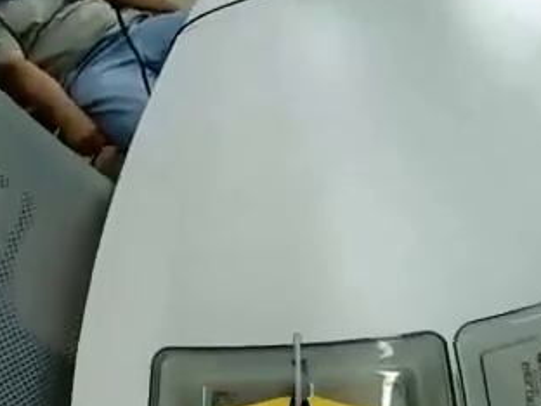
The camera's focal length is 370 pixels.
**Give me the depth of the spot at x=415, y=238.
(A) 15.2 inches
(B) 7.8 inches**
(B) 7.8 inches

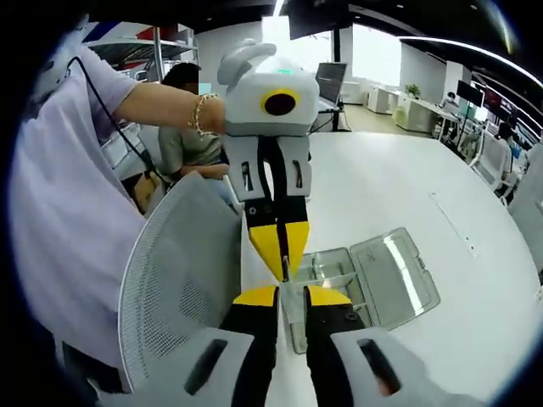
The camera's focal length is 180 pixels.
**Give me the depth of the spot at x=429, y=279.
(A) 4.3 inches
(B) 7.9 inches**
(B) 7.9 inches

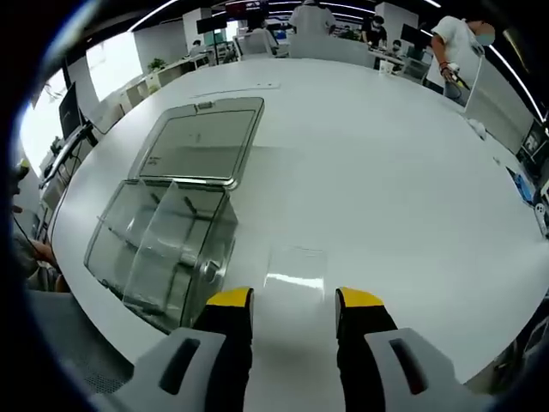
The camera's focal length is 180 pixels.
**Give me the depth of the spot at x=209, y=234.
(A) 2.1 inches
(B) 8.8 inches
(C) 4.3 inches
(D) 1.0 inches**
(C) 4.3 inches

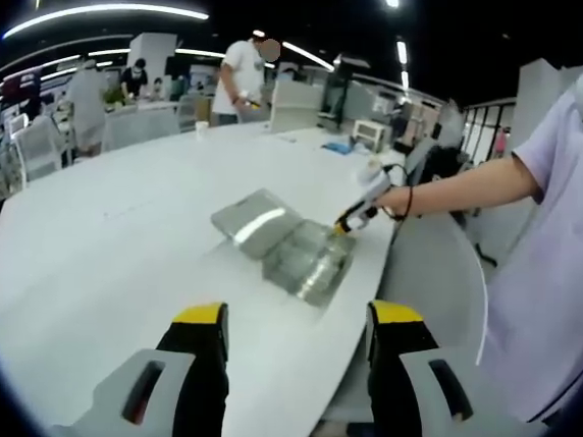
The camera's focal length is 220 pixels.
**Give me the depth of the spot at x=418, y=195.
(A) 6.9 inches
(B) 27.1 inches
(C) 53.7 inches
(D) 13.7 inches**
(D) 13.7 inches

